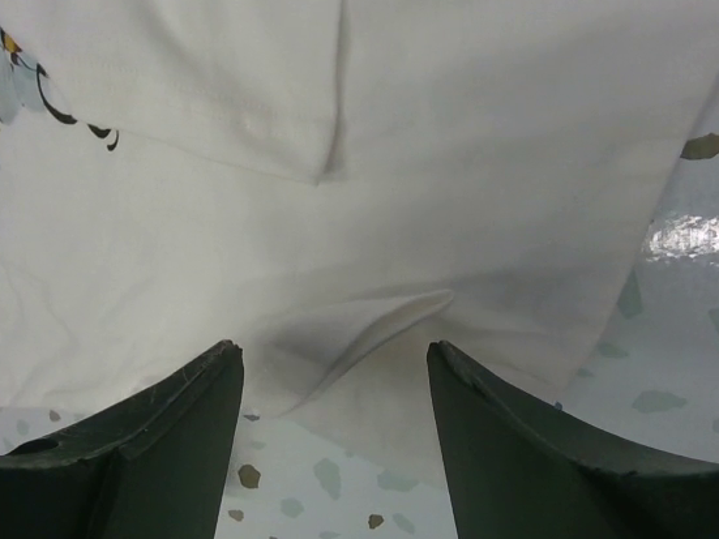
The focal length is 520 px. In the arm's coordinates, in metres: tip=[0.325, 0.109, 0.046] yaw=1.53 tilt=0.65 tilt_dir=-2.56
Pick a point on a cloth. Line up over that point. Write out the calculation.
Cloth: at (367, 166)
Spot straight below the gripper: (374, 310)
Gap right in the picture ≈ -0.003 m
Gap up in the picture ≈ 0.049 m
Picture right, in the arm's axes = (cos(yaw), sin(yaw)) = (cos(1.53), sin(1.53)) = (0.041, 0.999)
Picture up, in the arm's axes = (-sin(yaw), cos(yaw)) = (-0.999, 0.041)
Move = gap right × picture right + gap up × picture up = -0.003 × (0.041, 0.999) + 0.049 × (-0.999, 0.041) = (-0.049, -0.001) m
New position = tip + move = (0.325, 0.109) + (-0.049, -0.001) = (0.276, 0.108) m
Distance to move = √((-0.049)² + (-0.001)²) = 0.049 m
Lined up before moving (within 0.02 m)? 0.049 ≥ 0.02, so no
